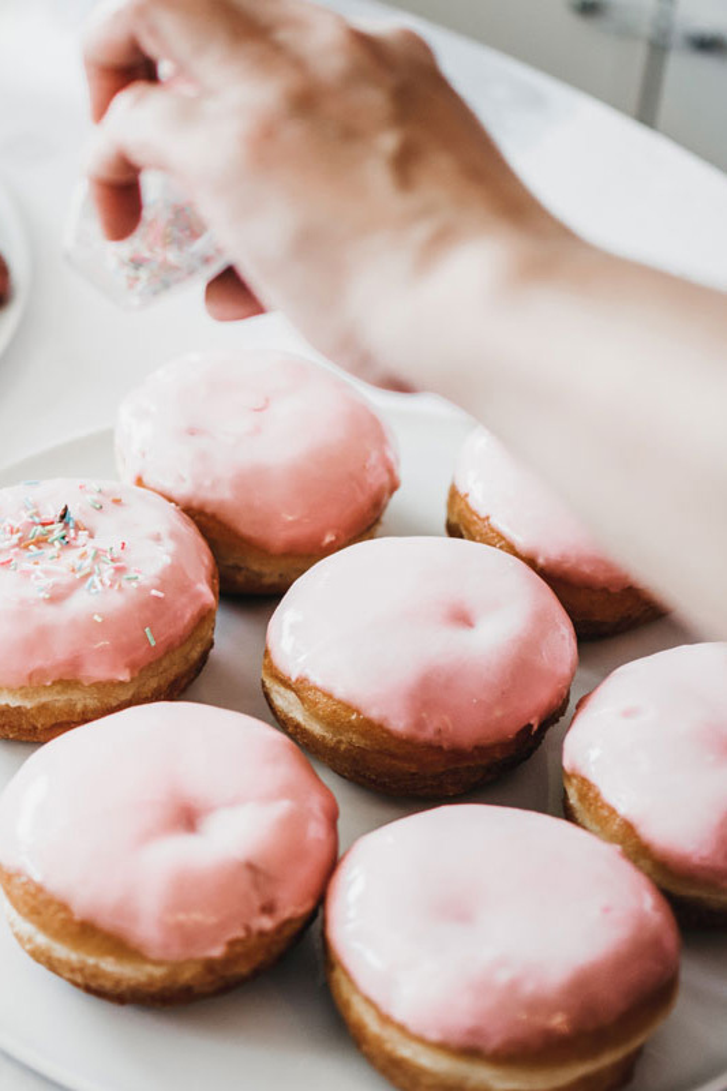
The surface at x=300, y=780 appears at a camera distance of forty-five centimetres.
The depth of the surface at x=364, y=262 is thirty-nine centimetres.
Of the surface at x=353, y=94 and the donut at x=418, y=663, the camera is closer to the surface at x=353, y=94.
